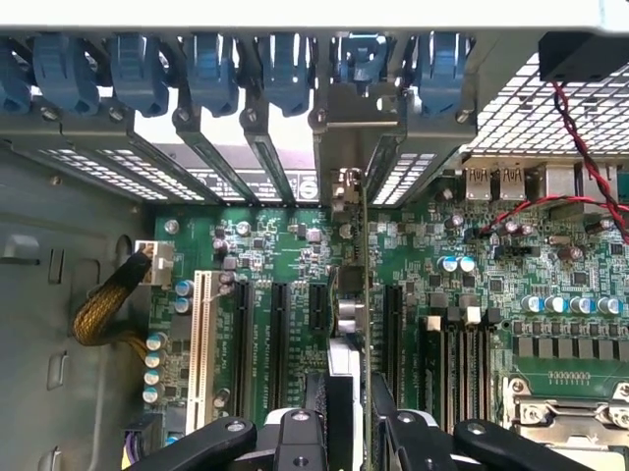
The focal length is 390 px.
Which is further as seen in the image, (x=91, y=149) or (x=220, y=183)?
(x=220, y=183)

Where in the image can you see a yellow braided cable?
(109,305)

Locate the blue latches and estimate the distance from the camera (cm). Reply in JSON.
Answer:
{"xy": [286, 69], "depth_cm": 9.9}

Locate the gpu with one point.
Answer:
[364,285]

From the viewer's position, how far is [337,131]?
11.4 centimetres

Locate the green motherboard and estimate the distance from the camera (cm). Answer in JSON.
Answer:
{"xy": [296, 246], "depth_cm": 21.9}

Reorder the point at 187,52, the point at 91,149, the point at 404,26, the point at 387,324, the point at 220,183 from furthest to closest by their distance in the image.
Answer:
the point at 387,324
the point at 220,183
the point at 91,149
the point at 187,52
the point at 404,26

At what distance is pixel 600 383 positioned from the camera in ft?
0.669

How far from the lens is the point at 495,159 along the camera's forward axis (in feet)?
0.623

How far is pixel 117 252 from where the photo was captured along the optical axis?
199 mm

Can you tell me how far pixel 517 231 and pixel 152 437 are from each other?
221mm

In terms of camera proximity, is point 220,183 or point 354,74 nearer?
point 354,74

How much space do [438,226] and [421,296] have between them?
41 millimetres

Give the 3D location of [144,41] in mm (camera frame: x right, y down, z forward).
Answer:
(-44, -52, 100)

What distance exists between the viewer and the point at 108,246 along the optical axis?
19.1 centimetres

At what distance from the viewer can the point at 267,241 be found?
22.0cm

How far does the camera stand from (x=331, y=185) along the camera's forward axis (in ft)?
0.571

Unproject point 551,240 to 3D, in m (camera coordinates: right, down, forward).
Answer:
(0.132, 0.000, 0.213)

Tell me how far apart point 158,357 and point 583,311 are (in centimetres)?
22.9

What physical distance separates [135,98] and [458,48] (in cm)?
8.6

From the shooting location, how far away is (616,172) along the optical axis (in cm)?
20.2
